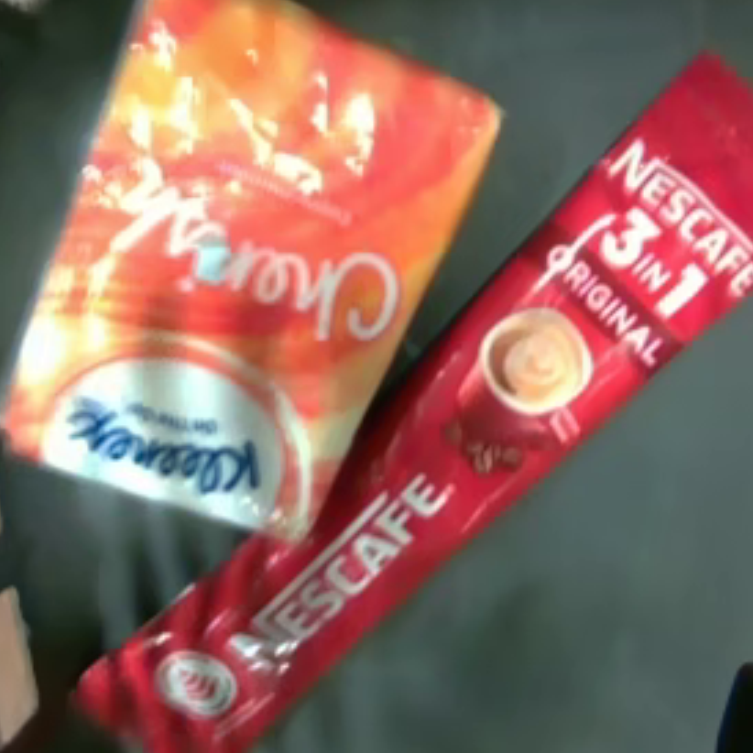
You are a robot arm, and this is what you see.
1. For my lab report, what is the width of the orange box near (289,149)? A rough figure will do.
5 cm
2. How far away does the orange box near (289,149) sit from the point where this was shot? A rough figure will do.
12 cm
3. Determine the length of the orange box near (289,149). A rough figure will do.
7 cm
